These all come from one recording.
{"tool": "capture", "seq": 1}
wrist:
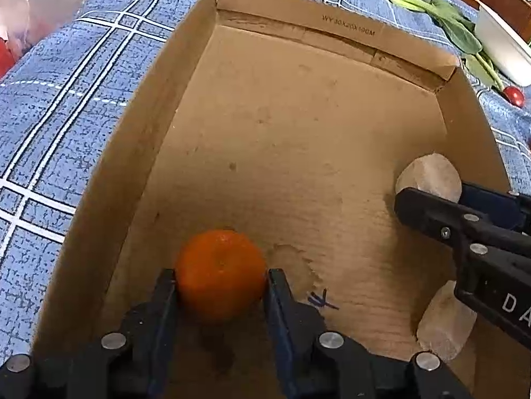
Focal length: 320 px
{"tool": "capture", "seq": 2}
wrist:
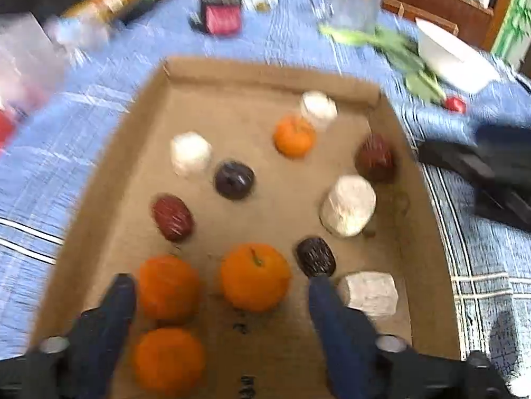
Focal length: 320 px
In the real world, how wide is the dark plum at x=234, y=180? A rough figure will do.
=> 26 millimeters
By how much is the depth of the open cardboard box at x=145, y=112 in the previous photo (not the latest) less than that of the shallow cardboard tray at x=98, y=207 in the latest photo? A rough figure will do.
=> 41 millimeters
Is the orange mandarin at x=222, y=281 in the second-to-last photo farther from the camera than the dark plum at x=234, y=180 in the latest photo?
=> no
